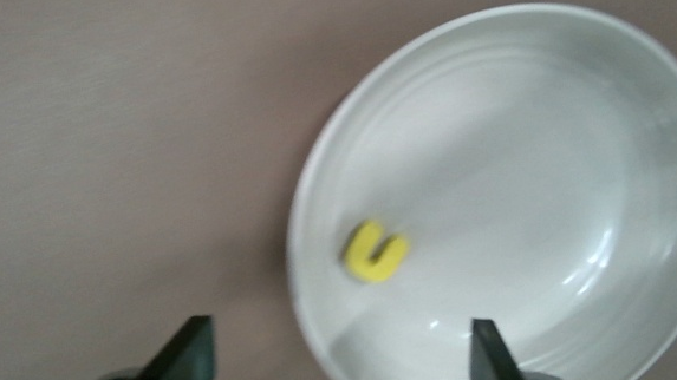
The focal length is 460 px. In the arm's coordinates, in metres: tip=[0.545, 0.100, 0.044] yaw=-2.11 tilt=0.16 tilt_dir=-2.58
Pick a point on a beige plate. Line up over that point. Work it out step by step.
Beige plate: at (658, 117)
Where the gripper would land: (338, 285)
Error right in the image ~ 0.146 m
Error up in the image ~ 0.070 m
Image right, in the arm's axes = (cos(yaw), sin(yaw)) = (cos(-2.11), sin(-2.11)) = (-0.513, -0.858)
Image up, in the arm's axes = (-sin(yaw), cos(yaw)) = (0.858, -0.513)
Move = error right * image right + error up * image up = 0.146 * (-0.513, -0.858) + 0.070 * (0.858, -0.513) = (-0.015, -0.161) m
Target = tip + move = (0.545, 0.100) + (-0.015, -0.161) = (0.530, -0.061) m
Distance to move = sqrt((-0.015)**2 + (-0.161)**2) = 0.162 m
Lined up to begin with (within 0.02 m)? 0.162 >= 0.02, so no
